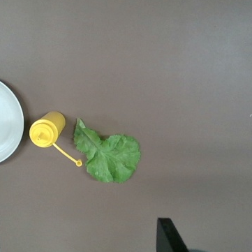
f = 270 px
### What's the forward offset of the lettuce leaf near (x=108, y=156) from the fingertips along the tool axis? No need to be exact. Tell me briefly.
41 centimeters more.

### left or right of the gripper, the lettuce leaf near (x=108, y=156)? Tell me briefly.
Going by the photo, right.

